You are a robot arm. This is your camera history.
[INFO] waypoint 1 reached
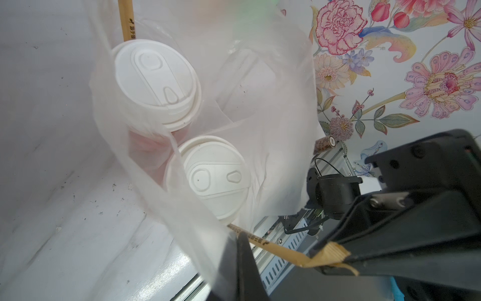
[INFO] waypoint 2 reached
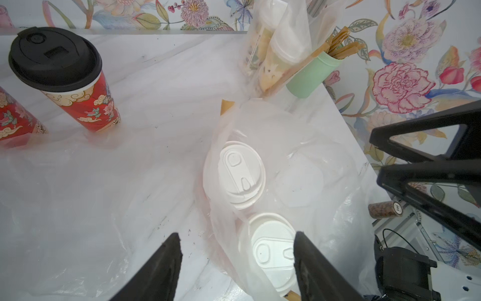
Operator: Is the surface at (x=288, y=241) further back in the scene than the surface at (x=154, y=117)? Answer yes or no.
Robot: No.
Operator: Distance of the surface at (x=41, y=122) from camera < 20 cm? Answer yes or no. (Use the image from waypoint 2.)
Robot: No.
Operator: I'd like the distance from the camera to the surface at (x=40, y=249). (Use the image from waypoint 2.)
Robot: 26.9 cm.
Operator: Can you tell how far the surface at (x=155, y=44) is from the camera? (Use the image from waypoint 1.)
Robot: 15.8 cm.
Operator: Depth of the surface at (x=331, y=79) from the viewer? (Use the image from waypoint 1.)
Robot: 59.2 cm.
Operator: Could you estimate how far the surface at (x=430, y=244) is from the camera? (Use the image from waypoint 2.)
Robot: 52.8 cm.
